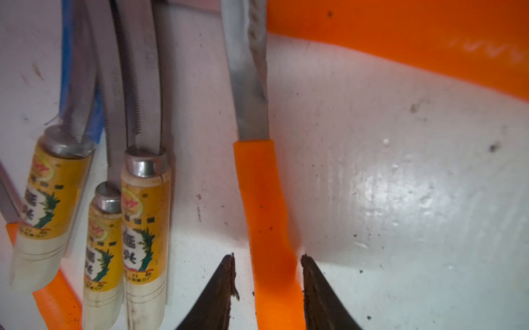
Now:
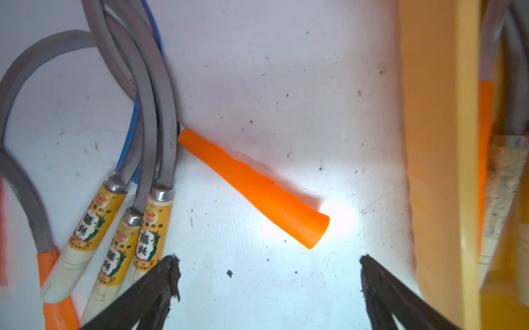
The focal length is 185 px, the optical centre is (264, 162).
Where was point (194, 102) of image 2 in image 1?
out of view
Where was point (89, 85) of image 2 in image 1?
out of view
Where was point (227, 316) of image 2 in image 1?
out of view
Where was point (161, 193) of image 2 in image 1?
[142, 163]
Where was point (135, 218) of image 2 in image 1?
[111, 201]
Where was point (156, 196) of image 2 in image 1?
[135, 169]
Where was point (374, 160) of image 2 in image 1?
out of view
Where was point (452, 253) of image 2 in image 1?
out of view
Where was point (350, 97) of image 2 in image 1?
out of view
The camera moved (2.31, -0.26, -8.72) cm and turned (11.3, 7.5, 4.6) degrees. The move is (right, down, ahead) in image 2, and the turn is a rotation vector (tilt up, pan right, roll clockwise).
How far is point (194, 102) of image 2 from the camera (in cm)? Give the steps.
Same point in image 1: out of view, so can't triangulate
Estimated depth ≈ 16.1 cm
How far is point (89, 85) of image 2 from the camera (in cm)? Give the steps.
Same point in image 1: out of view, so can't triangulate
Estimated depth ≈ 16.4 cm
